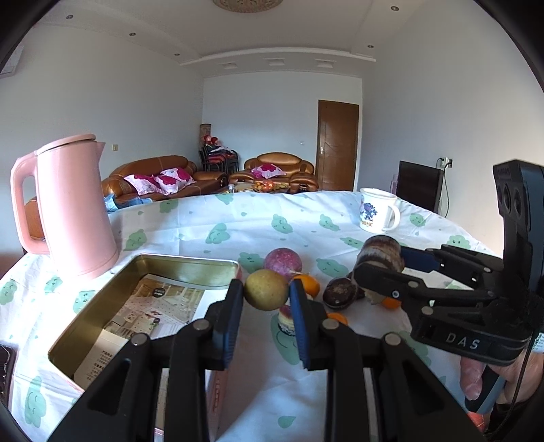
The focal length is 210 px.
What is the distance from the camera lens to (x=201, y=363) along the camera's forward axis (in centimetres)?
6.1

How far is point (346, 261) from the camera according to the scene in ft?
1.110

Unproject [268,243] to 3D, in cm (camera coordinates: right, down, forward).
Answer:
(0.4, 2.1, 39.6)

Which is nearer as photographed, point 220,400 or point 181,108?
point 220,400

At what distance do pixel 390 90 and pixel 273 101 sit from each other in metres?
2.468

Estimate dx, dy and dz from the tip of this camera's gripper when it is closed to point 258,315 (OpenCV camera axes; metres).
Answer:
(-0.008, 0.060, 0.095)

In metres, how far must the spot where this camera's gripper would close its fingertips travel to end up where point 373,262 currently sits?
0.081

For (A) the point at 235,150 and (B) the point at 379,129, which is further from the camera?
(A) the point at 235,150

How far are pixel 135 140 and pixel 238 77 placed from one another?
2770 millimetres

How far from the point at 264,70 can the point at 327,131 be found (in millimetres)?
1966

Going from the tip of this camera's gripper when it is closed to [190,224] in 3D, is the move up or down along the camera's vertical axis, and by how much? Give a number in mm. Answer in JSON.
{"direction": "up", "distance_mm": 53}

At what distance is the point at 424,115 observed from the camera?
1413 millimetres

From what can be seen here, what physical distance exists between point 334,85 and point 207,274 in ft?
15.624

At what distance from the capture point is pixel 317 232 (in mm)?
458

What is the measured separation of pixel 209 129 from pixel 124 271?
188.33 inches

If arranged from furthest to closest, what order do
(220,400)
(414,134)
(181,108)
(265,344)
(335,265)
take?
(181,108) > (414,134) > (335,265) > (265,344) > (220,400)

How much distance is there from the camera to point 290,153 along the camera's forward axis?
4.138m

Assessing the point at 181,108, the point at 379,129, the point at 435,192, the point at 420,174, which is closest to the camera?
the point at 435,192

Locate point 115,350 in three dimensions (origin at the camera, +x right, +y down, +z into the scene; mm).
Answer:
(-156, 122, 147)

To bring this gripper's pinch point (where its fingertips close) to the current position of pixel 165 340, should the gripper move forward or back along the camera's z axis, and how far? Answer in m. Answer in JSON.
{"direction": "back", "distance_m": 0.060}

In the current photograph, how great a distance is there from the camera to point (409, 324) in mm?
194

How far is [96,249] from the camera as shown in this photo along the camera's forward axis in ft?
0.840

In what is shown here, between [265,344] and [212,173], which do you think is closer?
[265,344]

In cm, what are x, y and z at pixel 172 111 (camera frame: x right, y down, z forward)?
(-173.9, -225.2, 308.3)

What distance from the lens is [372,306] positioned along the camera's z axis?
0.768 ft

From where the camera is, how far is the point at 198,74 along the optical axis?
3.468 metres

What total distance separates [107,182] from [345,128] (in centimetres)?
434.7
